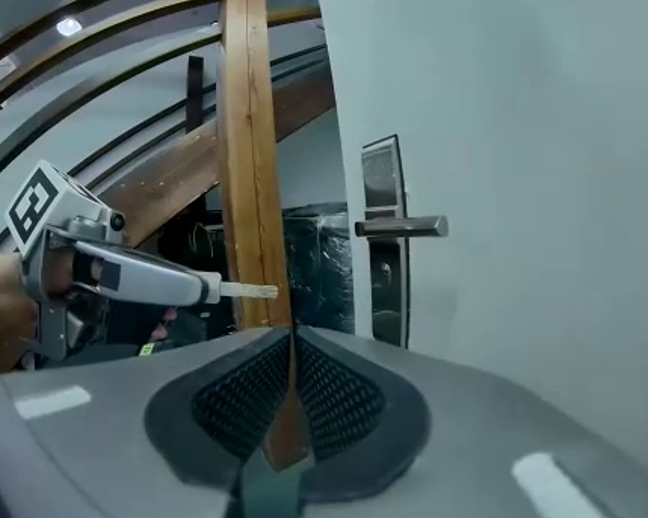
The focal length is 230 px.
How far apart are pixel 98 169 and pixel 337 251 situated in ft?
6.437

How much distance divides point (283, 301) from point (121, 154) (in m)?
1.881

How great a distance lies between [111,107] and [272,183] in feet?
6.459

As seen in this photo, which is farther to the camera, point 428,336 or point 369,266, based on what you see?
point 369,266

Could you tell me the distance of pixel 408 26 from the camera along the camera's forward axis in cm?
21.5

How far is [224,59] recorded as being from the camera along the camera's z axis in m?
0.512

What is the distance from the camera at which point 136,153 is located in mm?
1389

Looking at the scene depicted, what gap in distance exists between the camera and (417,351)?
342mm

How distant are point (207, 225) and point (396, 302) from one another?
1031 millimetres

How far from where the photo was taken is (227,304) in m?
1.231

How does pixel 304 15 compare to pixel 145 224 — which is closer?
pixel 145 224

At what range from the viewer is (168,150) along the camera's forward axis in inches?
22.68

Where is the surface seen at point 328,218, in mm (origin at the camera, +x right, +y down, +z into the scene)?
(22, -188, 1047)

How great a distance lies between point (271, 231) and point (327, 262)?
488 mm

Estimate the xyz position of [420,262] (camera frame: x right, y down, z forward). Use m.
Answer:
(0.136, 0.007, 0.315)

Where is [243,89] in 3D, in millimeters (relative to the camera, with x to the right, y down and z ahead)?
(-240, -514, 552)

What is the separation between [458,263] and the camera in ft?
0.875

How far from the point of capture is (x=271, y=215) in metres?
0.666

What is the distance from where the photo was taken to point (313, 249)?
112.1 centimetres

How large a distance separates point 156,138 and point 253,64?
1.559 m

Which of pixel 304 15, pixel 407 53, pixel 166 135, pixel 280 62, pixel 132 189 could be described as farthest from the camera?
pixel 280 62

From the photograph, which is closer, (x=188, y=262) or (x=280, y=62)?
(x=188, y=262)

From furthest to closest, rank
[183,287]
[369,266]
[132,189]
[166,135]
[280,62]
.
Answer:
[280,62], [166,135], [132,189], [369,266], [183,287]
